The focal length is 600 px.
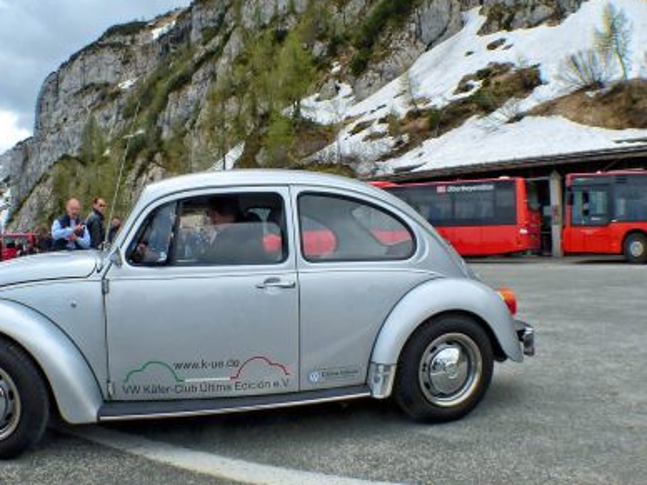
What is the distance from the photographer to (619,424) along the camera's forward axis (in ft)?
13.8

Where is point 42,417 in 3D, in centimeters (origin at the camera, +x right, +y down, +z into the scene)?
(-168, 105, 354)

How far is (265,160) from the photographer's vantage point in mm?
51674

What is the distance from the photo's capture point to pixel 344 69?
7300cm

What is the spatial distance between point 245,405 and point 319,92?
69634 millimetres

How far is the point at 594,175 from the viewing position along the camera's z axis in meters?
22.4

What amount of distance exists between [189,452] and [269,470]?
1.87 feet

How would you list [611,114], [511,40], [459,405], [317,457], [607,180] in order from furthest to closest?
[511,40]
[611,114]
[607,180]
[459,405]
[317,457]

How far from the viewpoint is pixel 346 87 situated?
7076 centimetres

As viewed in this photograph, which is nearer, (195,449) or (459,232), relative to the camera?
(195,449)

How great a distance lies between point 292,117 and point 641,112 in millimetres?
26954

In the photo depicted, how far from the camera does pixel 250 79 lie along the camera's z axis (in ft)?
196

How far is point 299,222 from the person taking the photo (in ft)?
13.6

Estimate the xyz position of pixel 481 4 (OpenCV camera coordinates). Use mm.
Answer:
(17915, -27424, 69944)

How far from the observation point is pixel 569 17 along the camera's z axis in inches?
2294

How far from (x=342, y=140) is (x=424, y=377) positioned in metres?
53.0

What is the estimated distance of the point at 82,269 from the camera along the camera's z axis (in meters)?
3.78

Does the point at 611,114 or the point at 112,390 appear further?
the point at 611,114

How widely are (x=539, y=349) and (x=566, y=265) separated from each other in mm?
14981

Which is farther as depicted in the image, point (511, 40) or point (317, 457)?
point (511, 40)

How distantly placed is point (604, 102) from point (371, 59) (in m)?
32.3

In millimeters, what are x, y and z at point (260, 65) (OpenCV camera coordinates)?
(-6303, -17644, 59208)

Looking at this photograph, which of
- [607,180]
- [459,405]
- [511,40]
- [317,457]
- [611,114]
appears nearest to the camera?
[317,457]
